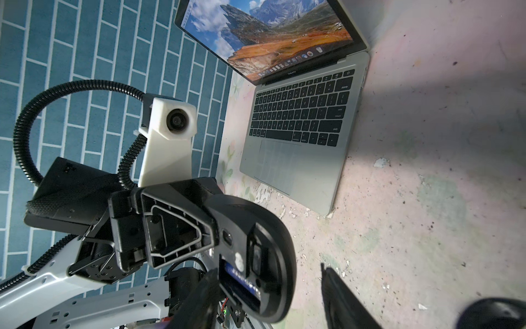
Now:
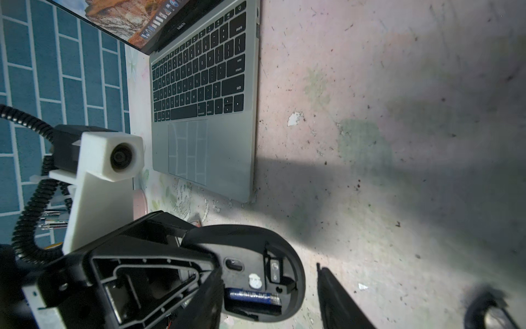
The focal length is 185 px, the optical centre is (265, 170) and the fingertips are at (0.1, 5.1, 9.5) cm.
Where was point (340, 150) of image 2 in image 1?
[419, 196]
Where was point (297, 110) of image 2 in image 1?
[385, 157]
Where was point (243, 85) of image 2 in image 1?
[339, 128]
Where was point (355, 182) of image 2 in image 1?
[429, 223]
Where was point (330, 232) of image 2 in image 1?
[399, 257]
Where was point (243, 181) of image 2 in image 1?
[324, 199]
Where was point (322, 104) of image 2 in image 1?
[409, 157]
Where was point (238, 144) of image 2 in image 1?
[326, 169]
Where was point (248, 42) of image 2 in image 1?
[350, 98]
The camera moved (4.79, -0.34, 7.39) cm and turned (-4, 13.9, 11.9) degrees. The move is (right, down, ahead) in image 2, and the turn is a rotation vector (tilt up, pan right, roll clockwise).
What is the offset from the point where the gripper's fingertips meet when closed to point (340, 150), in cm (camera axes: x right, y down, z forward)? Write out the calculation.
Match in image 1: (419, 196)
Lens distortion: small
With the camera's turn undone = (419, 196) rotated by (4, -13.9, -11.9) degrees = (355, 157)
Parallax in x = 355 - 340 = 15 px
Pixels from centre = 355 - 265 = 90 px
Depth = (focal length * move right - pixels from centre * move ahead) / parallax = (185 * 4.79 - 90 * 7.39) / 15 = (886.15 - 665.1) / 15 = 221.05 / 15 = 14.7 cm
Right of the camera ~ 6.0 cm
Down from the camera ~ -1.4 cm
Offset = (right, down, depth) - fingertips = (6.0, -1.4, 14.7) - (0.1, 5.1, 9.5) = (5.9, -6.5, 5.2) cm
Between the fingers? no
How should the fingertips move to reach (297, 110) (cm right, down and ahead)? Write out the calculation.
Match in image 1: (385, 157)
Lens distortion: small
With the camera's turn undone = (385, 157) rotated by (4, -13.9, -11.9) degrees = (324, 128)
Parallax in x = 324 - 297 = 27 px
Pixels from centre = 324 - 265 = 59 px
Depth = (focal length * move right - pixels from centre * move ahead) / parallax = (185 * 4.79 - 59 * 7.39) / 27 = (886.15 - 436.01) / 27 = 450.14 / 27 = 16.7 cm
Right of the camera ~ 2.9 cm
Down from the camera ~ -5.0 cm
Offset = (right, down, depth) - fingertips = (2.9, -5.0, 16.7) - (0.1, 5.1, 9.5) = (2.8, -10.1, 7.2) cm
Between the fingers? no
